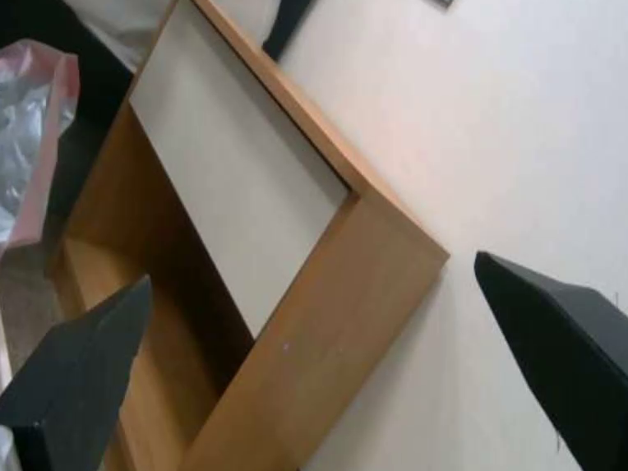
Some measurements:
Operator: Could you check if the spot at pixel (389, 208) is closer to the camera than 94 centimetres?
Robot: yes
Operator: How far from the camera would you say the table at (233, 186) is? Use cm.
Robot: about 44.9 centimetres
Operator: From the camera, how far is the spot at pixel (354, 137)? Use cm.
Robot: about 75.5 centimetres
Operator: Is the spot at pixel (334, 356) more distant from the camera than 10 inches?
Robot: yes
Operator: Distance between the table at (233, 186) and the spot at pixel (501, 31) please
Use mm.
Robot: about 472 millimetres
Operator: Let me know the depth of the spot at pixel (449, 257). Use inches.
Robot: about 24.7 inches
